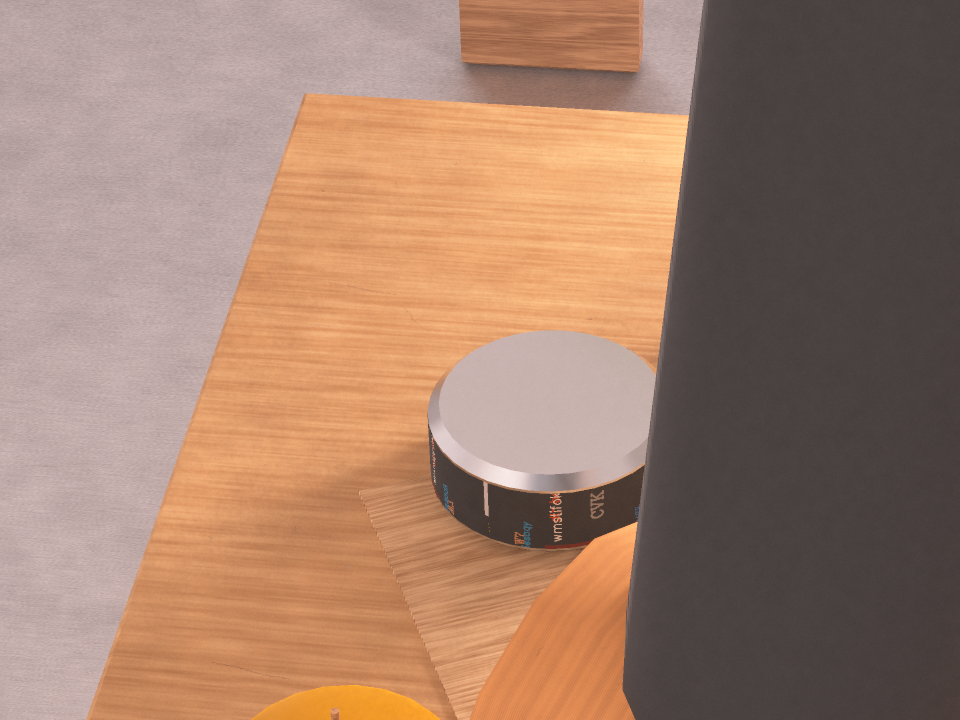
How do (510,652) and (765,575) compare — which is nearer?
(765,575)

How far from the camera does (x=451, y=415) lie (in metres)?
0.976

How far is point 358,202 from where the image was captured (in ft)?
3.727

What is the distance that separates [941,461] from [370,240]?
58.3 centimetres

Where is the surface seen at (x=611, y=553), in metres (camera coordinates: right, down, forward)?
(0.030, 0.044, 0.647)

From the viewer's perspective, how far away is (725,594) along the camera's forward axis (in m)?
0.578

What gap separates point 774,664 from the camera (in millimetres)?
579

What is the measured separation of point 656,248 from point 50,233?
118.4cm

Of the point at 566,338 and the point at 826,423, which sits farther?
the point at 566,338

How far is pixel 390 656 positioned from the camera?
3.080 ft

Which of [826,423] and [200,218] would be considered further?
[200,218]

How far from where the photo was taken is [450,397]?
0.984m

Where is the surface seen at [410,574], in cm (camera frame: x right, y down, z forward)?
(-2.3, 7.3, 96.7)

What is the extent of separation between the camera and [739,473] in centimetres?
56.4

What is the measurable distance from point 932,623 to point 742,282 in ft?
0.273

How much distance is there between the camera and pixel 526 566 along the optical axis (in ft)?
3.176

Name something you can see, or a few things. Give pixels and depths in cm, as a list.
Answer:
- can [542, 438]: 96.6 cm

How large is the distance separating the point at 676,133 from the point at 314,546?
278 millimetres
